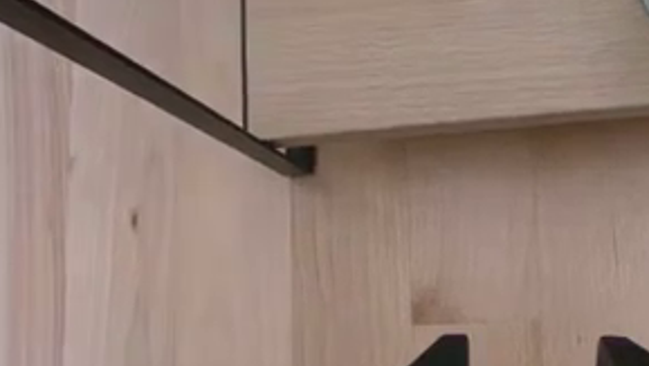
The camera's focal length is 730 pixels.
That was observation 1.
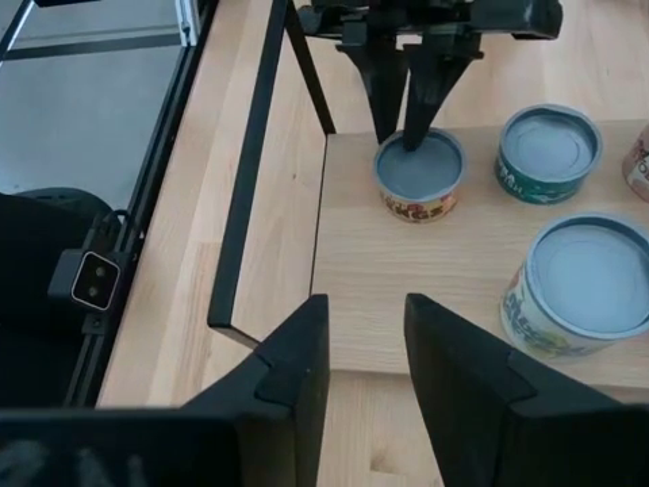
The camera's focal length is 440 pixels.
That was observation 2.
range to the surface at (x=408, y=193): 31.2 centimeters
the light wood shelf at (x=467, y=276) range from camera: 30.6 centimeters
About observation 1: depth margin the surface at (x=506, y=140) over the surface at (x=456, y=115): 4.0 centimeters
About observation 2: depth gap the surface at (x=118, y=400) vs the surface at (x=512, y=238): 5.6 centimeters
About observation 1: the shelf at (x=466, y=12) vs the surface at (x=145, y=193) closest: The shelf at (x=466, y=12)
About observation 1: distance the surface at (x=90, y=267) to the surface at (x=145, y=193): 3.6 centimeters
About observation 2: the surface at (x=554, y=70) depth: 41.9 centimeters
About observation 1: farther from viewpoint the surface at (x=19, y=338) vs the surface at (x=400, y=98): The surface at (x=19, y=338)
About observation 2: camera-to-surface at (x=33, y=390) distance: 41.3 centimeters
